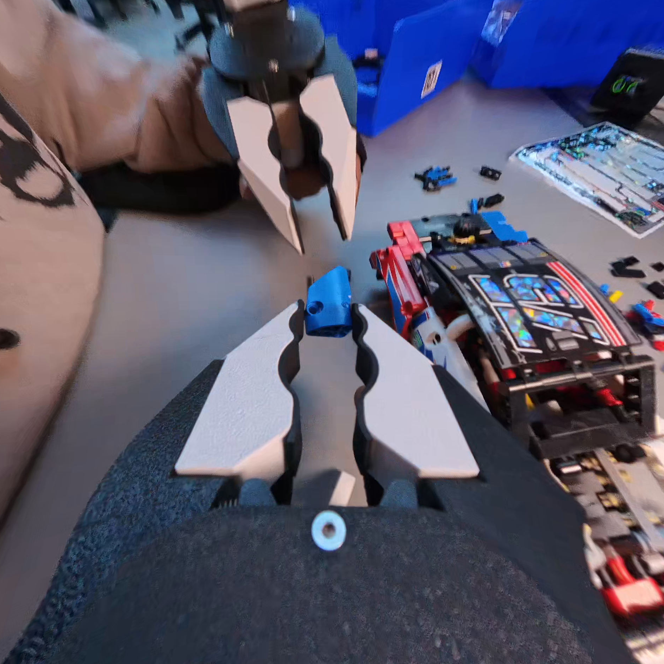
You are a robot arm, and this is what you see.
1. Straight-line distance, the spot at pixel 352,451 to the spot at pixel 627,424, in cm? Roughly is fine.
13 cm
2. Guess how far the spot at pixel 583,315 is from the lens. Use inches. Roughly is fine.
5 in
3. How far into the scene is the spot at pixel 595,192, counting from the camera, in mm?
306 mm
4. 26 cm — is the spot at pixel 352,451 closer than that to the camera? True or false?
true
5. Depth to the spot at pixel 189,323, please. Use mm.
218 mm
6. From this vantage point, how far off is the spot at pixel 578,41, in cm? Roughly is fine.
41 cm
